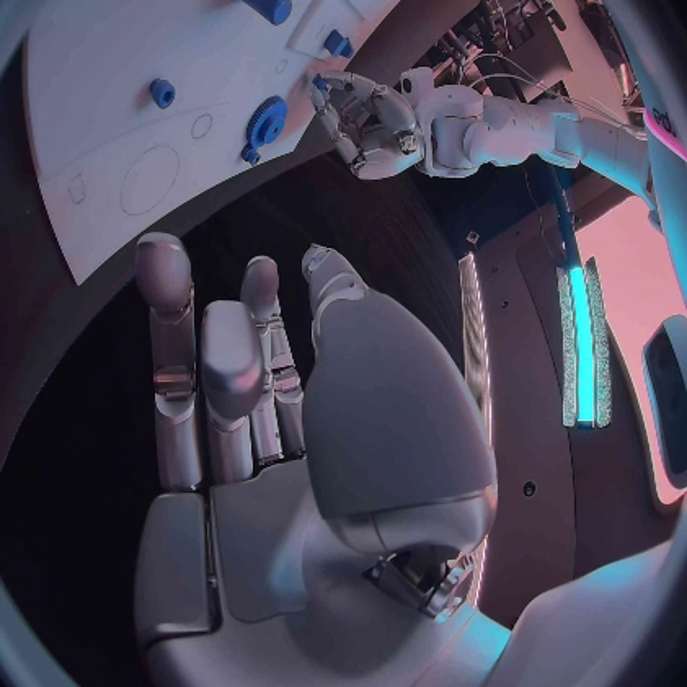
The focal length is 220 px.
### How far does the camera sit from the point at (302,139), in cm?
36.9 cm

### Of the point at (449,323) and the point at (310,121), which lies nearer to the camera?
the point at (310,121)

### Give me the direct distance from the point at (302,139) to the point at (195,155). Give it in cm.
29.0 cm

### Is the point at (172,123) more distant from the camera than 4.2 cm?
yes

